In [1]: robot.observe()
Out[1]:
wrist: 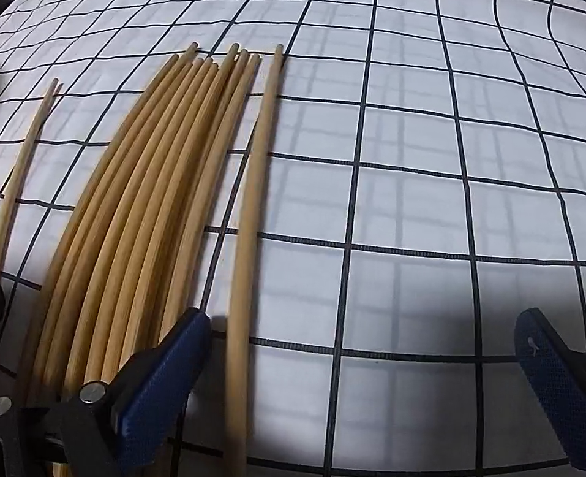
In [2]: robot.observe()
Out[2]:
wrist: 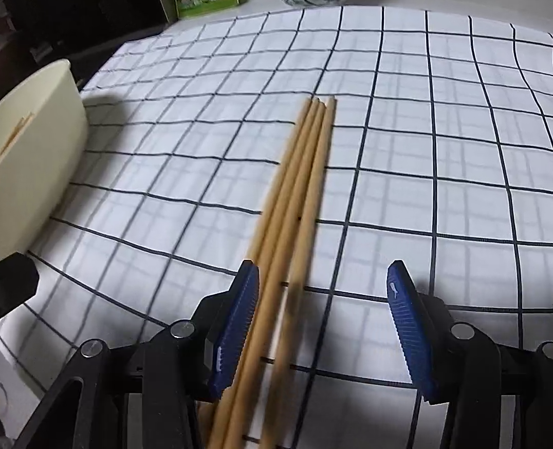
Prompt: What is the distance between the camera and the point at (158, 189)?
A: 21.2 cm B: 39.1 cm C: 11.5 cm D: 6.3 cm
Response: A

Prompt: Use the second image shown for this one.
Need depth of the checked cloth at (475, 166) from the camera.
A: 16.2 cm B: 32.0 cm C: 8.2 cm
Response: A

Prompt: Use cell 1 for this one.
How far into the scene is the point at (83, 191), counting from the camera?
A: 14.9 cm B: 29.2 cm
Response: A

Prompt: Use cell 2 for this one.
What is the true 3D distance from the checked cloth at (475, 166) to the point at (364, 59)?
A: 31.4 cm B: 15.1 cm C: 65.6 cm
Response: B

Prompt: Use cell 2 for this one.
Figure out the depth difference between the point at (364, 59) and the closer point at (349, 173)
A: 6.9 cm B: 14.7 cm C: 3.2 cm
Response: A

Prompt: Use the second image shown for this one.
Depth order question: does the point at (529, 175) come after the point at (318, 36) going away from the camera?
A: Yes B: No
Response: B

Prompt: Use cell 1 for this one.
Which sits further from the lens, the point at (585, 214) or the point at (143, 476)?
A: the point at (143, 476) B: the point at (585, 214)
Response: B

